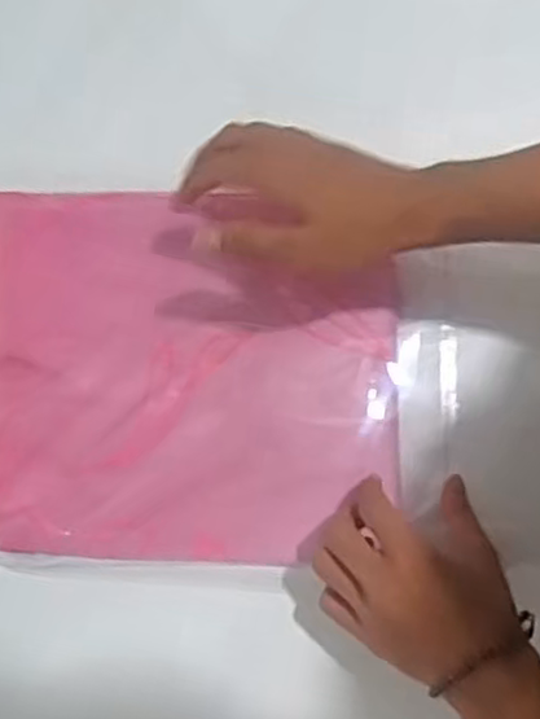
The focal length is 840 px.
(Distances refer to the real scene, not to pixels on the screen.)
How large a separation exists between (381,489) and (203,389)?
0.463 ft

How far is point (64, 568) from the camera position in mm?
584

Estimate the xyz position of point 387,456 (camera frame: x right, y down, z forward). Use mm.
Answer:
(80, 67, 576)

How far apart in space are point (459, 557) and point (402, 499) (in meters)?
0.070

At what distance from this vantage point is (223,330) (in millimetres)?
599

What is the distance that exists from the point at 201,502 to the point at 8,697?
0.190 metres

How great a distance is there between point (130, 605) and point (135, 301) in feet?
0.708

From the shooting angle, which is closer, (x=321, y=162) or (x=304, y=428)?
(x=321, y=162)

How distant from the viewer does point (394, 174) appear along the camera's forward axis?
1.696 ft

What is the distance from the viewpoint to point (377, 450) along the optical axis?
0.576 metres

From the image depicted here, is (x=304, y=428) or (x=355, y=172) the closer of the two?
(x=355, y=172)

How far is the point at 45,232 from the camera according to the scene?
617 millimetres

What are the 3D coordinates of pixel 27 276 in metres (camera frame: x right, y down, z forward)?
(-0.175, -0.059, 0.605)

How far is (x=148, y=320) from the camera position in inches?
23.82

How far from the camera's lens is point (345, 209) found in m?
0.500

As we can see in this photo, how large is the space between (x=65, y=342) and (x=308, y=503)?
206 mm

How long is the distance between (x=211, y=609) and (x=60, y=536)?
0.382ft

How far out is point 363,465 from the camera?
0.575 m

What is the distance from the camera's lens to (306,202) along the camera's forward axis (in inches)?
19.75

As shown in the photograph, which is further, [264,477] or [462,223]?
[264,477]

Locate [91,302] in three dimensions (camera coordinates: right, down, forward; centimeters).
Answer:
(-12.9, -4.1, 60.5)
